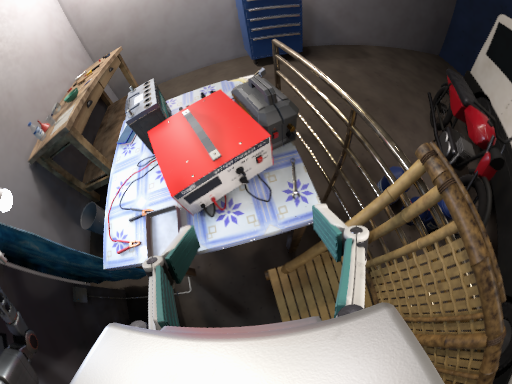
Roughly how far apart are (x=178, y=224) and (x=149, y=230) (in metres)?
0.119

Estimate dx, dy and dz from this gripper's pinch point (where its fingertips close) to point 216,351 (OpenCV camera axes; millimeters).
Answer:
(-8, 5, -131)

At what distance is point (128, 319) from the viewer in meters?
1.038

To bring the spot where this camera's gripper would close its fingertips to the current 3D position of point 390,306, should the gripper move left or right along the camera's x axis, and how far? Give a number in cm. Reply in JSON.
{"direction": "right", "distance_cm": 4.0}

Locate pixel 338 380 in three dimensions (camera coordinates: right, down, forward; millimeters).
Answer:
(17, 39, 25)

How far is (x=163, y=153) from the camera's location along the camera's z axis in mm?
506

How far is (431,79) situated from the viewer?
1891 millimetres

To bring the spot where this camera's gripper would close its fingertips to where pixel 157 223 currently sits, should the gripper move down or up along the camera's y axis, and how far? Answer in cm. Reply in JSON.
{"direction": "down", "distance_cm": 6.5}

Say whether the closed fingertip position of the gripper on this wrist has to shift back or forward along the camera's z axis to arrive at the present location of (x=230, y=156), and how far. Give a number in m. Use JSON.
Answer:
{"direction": "forward", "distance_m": 0.299}

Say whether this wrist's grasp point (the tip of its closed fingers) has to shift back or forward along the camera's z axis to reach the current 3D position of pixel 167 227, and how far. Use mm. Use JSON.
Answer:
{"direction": "forward", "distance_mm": 392}

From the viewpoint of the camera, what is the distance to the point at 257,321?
1.005 m

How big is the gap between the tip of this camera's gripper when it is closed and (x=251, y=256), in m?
1.090

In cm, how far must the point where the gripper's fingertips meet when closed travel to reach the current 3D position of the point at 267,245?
109.0

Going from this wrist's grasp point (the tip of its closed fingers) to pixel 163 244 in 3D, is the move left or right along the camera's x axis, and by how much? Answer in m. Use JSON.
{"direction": "left", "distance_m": 0.278}

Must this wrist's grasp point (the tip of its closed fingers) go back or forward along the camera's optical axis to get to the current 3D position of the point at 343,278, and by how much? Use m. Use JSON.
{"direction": "back", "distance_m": 0.091}

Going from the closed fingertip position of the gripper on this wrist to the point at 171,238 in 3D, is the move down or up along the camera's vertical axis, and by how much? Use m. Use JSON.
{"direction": "down", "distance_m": 0.104}

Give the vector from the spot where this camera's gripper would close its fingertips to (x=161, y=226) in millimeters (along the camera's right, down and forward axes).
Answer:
(-295, 73, 396)

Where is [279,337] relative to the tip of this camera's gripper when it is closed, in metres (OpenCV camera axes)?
(0.008, 0.001, -0.128)

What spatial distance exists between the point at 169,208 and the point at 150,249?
0.469 ft

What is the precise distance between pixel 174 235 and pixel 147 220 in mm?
111
